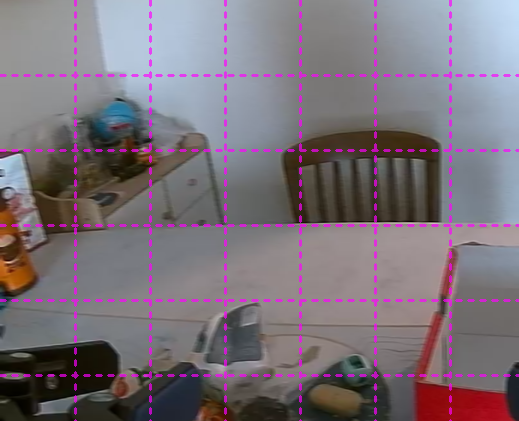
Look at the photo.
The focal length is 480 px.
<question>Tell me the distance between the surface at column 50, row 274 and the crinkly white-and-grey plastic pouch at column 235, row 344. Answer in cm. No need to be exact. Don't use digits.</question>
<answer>fifty-four centimetres</answer>
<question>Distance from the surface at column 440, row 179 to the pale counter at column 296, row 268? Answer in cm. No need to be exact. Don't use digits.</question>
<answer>eighty-one centimetres</answer>
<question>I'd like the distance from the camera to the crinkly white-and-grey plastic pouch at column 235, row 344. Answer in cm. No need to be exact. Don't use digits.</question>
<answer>forty-four centimetres</answer>
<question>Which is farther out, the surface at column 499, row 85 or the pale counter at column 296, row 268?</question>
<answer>the surface at column 499, row 85</answer>
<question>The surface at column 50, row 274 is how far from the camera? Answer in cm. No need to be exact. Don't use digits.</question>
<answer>eighty-three centimetres</answer>
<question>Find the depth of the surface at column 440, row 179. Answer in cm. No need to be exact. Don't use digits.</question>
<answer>one hundred thirty-four centimetres</answer>
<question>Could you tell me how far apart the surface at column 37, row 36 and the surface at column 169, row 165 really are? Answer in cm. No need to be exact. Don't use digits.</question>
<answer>fifty-nine centimetres</answer>
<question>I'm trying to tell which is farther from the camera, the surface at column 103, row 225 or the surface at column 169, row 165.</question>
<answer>the surface at column 169, row 165</answer>
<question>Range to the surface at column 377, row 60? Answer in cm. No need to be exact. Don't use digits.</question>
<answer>one hundred twenty-eight centimetres</answer>
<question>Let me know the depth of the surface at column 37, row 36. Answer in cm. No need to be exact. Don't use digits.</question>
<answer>one hundred twenty-six centimetres</answer>
